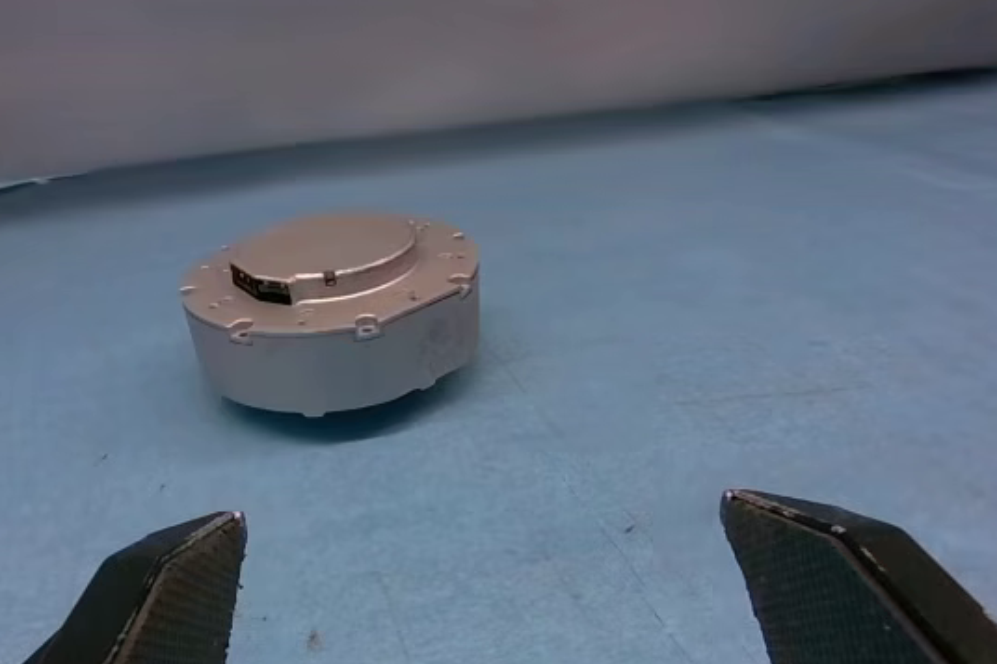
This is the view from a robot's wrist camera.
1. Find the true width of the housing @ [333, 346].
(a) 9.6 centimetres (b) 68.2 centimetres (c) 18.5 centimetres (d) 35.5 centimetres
(a) 9.6 centimetres
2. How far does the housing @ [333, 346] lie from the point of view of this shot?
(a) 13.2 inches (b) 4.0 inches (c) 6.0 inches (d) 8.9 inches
(d) 8.9 inches
